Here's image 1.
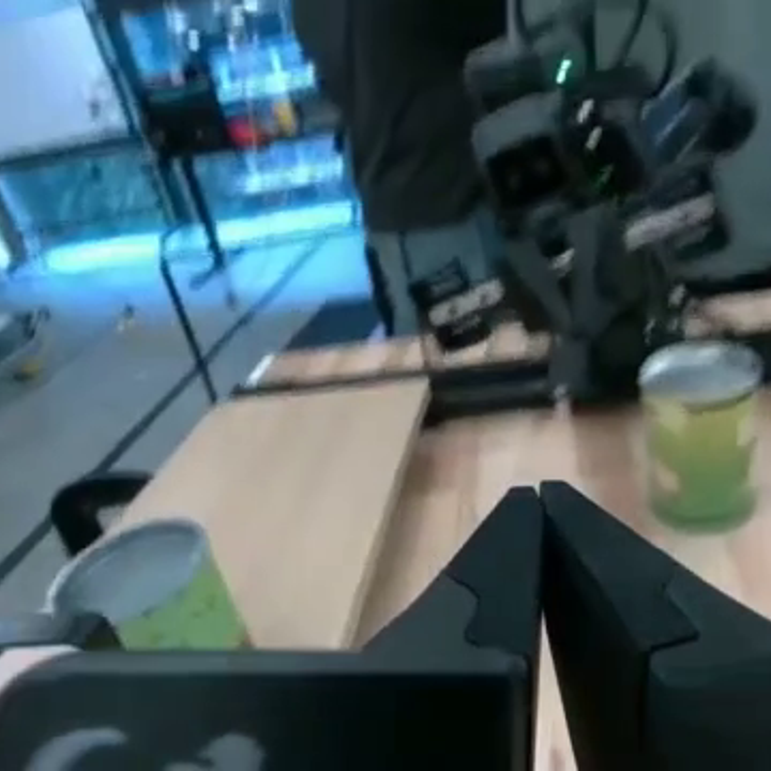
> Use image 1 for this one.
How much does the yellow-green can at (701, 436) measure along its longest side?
0.116 metres.
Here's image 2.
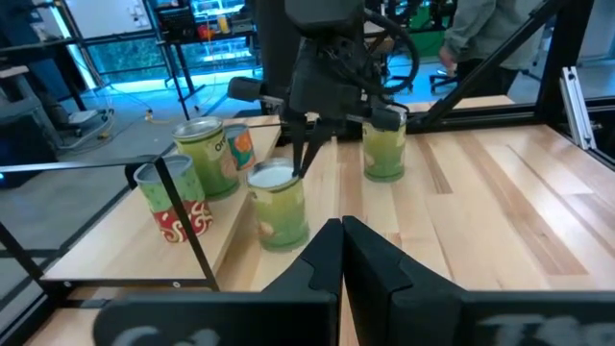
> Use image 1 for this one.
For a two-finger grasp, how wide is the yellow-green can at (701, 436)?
0.062 metres.
